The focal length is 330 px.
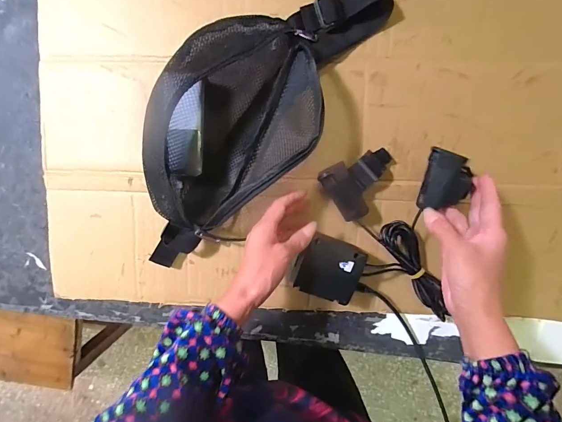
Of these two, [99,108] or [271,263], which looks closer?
[271,263]

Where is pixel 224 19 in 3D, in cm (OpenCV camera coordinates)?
(-7.3, -24.2, 41.6)

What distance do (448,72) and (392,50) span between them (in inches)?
3.13

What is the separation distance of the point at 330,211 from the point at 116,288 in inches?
13.19

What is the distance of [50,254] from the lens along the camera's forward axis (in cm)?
47.7

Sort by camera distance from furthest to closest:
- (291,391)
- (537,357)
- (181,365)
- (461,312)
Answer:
(537,357) > (291,391) > (461,312) > (181,365)

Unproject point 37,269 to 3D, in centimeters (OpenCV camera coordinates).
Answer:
(-37.7, 9.0, 49.0)

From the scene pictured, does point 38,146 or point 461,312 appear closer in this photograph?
point 461,312

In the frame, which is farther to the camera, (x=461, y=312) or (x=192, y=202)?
(x=192, y=202)

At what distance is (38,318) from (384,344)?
2.604 feet

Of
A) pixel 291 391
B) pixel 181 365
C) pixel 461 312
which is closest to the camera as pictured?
pixel 181 365

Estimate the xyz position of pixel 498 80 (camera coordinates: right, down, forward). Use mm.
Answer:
(282, -170, 453)

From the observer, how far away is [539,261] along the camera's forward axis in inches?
19.43

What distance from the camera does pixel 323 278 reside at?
1.374 ft

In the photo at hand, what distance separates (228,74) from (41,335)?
0.79 metres

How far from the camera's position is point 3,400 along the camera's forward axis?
4.559ft

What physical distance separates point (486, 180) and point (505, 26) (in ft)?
0.72

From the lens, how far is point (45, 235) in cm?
48.4

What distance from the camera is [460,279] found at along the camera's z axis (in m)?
0.34

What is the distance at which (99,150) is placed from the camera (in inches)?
17.79

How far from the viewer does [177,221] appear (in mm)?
418

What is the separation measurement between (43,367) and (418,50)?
1.04 meters

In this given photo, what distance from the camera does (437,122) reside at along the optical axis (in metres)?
0.46
